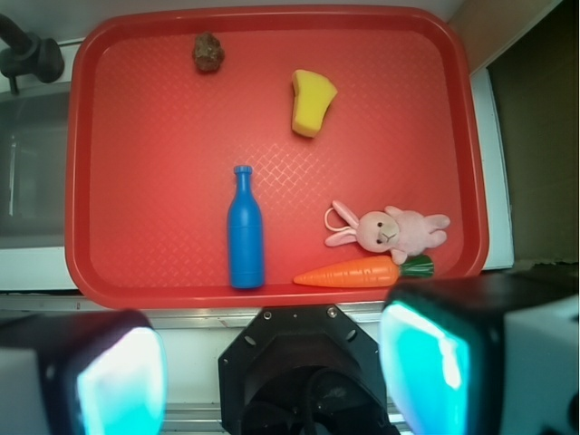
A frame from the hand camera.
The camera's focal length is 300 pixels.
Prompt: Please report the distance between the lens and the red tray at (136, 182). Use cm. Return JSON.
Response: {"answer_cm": 29.6}

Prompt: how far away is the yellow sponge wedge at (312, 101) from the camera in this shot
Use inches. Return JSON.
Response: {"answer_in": 11.5}

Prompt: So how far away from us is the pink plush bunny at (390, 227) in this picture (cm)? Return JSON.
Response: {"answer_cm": 28.1}

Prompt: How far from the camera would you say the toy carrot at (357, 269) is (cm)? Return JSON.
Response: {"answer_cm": 28.1}

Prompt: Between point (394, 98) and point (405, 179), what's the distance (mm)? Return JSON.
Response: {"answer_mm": 88}

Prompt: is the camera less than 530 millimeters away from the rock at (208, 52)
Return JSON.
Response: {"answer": true}

